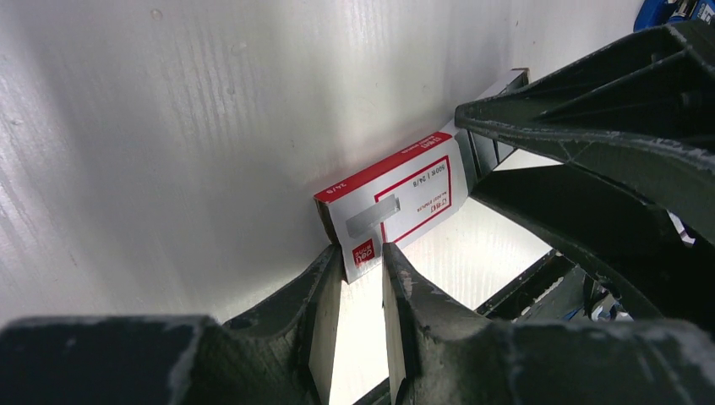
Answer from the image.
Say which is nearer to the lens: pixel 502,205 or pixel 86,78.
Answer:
Closer: pixel 86,78
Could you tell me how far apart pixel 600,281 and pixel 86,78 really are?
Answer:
178 millimetres or so.
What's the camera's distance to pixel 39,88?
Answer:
Its depth is about 82 millimetres.
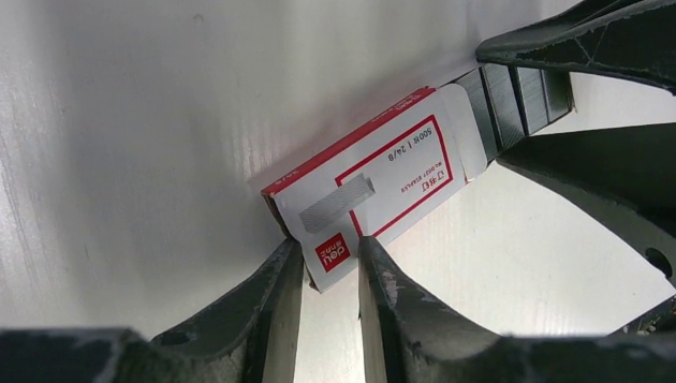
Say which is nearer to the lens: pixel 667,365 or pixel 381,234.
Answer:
Closer: pixel 667,365
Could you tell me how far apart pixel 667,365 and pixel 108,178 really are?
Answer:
118 millimetres or so.
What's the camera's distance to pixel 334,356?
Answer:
Its depth is about 169 millimetres.
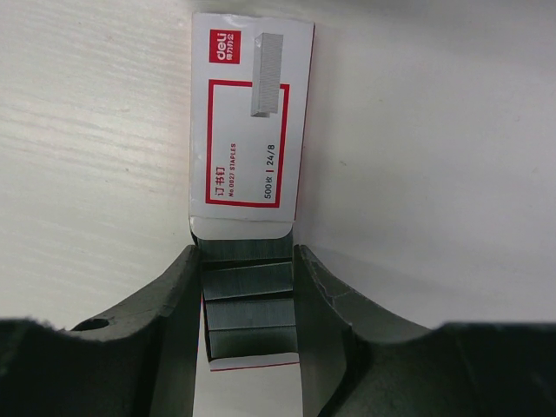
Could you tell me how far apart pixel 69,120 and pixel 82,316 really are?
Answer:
84 millimetres or so.
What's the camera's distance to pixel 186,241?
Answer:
Its depth is about 151 millimetres.
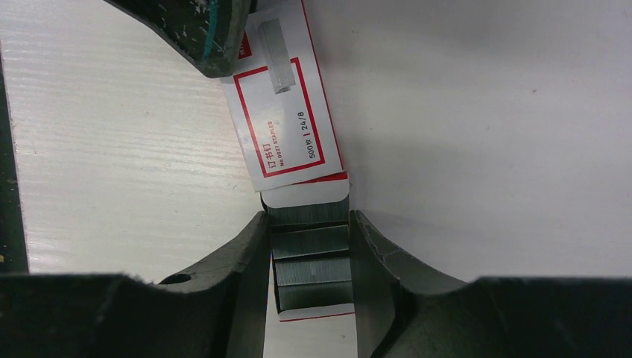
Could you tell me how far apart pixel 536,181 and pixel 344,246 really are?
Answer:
97 millimetres or so.
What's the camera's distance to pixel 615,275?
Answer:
Its depth is about 168 millimetres.
